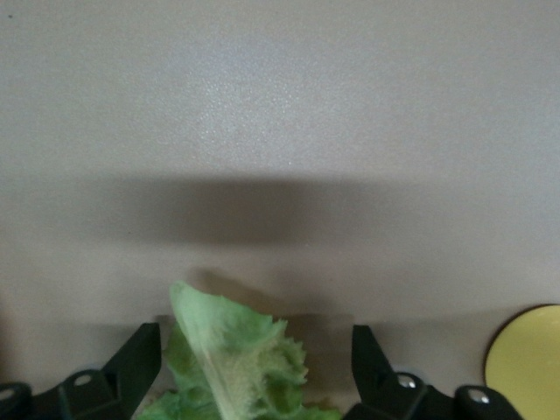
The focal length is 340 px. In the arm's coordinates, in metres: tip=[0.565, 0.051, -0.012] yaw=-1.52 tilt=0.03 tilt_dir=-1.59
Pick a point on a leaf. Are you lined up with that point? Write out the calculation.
Leaf: pixel (232, 368)
Spot straight below the gripper: (259, 334)
Gap right in the picture ≈ -0.010 m
Gap up in the picture ≈ 0.003 m
Picture right, in the arm's axes = (cos(yaw), sin(yaw)) = (cos(-1.52), sin(-1.52)) = (0.051, -0.999)
Picture up, in the arm's axes = (-sin(yaw), cos(yaw)) = (0.999, 0.051)
Move = gap right × picture right + gap up × picture up = -0.010 × (0.051, -0.999) + 0.003 × (0.999, 0.051) = (0.002, 0.010) m
Target = tip + move = (0.565, 0.051) + (0.002, 0.010) = (0.567, 0.061) m
Length of the move = √(0.002² + 0.010²) = 0.010 m
Lined up (within 0.02 m)? 0.010 < 0.02, so yes
